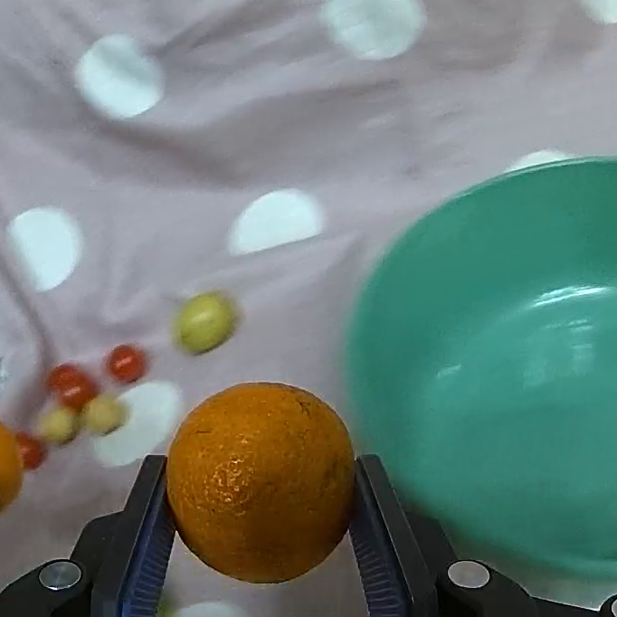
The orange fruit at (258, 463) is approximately 1.4 inches in width.
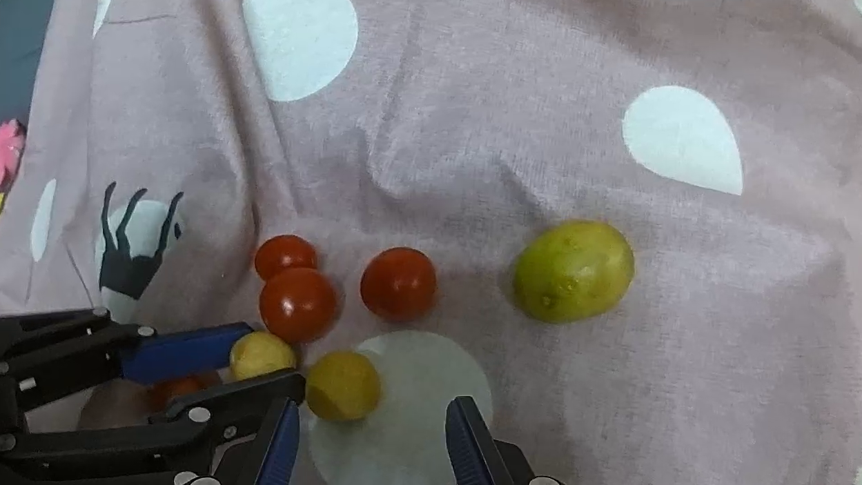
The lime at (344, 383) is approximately 1.0 inches in width.
